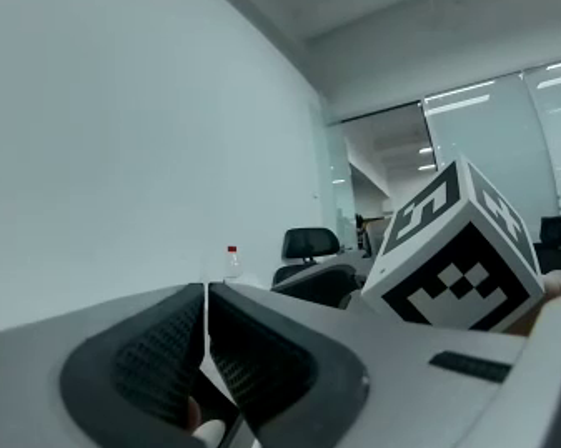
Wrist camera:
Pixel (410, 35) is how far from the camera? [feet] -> 7.9 feet
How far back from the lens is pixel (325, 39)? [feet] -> 9.0 feet
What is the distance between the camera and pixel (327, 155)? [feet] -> 7.7 feet
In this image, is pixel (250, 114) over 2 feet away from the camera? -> Yes
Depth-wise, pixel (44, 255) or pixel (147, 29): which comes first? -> Pixel (44, 255)
